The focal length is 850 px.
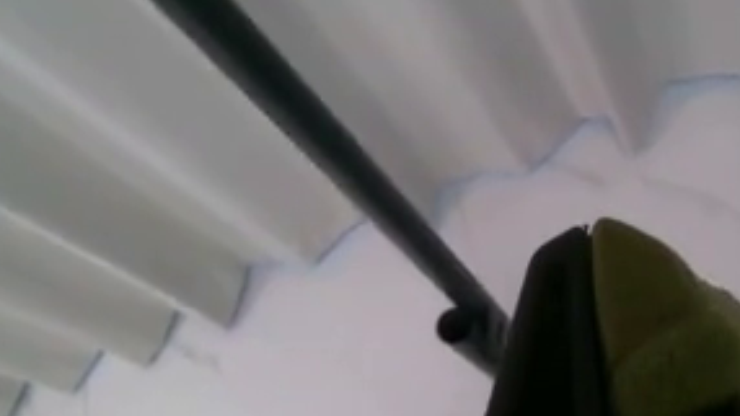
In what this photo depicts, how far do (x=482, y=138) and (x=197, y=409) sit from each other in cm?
69.0

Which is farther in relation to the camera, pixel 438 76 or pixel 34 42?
pixel 438 76

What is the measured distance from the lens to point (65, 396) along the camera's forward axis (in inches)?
65.87

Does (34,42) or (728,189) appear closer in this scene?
(34,42)

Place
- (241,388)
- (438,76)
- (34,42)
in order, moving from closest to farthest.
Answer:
(34,42), (438,76), (241,388)

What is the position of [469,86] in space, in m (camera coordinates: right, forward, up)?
(0.150, 1.214, 0.176)

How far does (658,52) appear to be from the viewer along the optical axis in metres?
1.253

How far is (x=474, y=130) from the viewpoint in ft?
4.331

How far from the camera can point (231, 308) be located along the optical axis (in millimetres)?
1545

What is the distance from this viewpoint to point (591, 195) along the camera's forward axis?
1328 millimetres

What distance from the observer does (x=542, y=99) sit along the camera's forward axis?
4.247 ft

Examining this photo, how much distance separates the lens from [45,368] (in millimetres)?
1596

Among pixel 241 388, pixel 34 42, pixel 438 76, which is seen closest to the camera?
pixel 34 42

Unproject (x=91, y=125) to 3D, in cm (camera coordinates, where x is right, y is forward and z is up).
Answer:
(-35.4, 119.1, 10.7)

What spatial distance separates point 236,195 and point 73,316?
35.5 cm

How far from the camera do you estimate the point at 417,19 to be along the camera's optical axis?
111.6 centimetres

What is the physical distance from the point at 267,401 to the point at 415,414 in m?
0.280

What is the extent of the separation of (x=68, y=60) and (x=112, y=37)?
6.7 centimetres

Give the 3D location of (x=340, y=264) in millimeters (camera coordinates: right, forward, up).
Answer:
(-43, 1509, -101)

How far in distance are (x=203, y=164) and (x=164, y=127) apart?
0.094m

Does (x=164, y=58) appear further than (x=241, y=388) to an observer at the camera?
No

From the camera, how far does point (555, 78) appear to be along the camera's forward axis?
128.1 centimetres

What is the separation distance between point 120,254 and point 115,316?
205 millimetres
